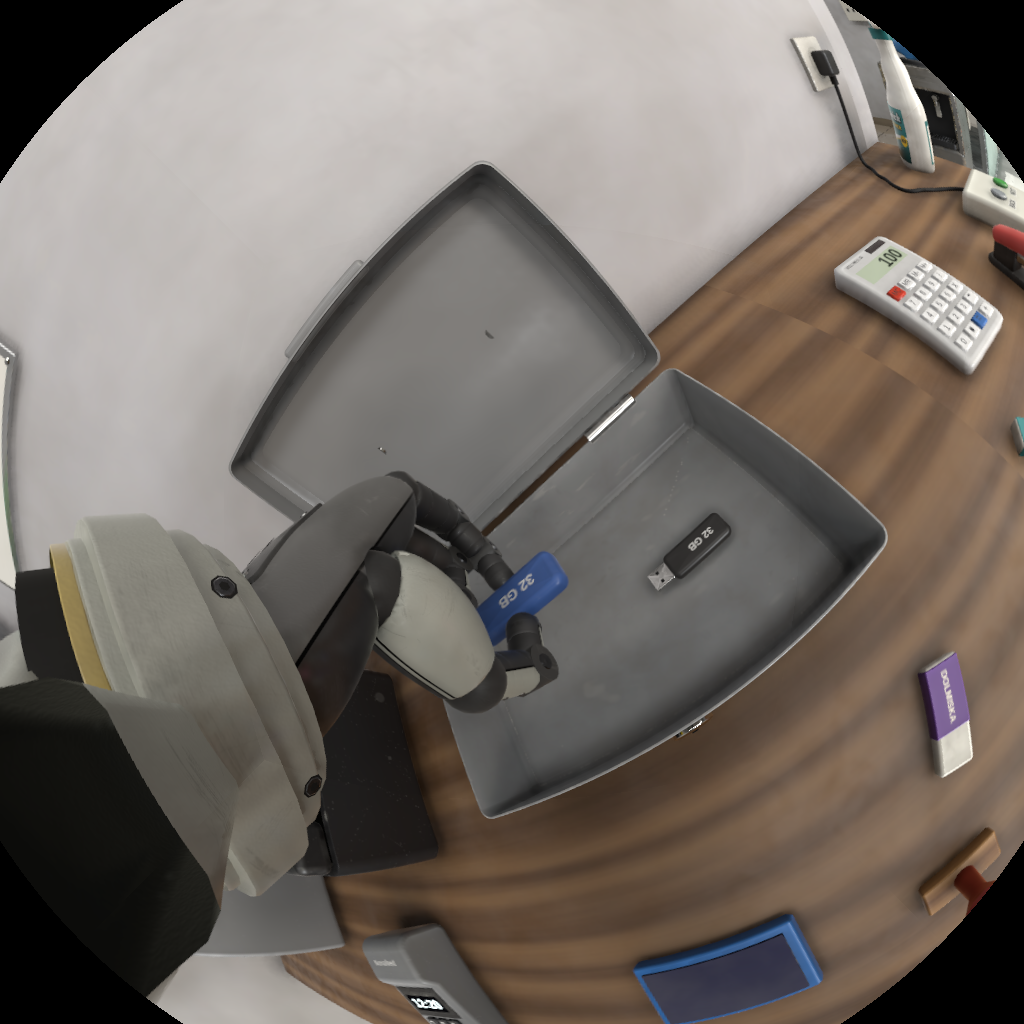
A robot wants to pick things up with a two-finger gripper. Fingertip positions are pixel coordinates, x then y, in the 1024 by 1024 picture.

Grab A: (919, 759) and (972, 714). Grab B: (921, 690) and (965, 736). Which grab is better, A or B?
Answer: A

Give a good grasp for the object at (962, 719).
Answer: [[911, 733], [974, 693]]

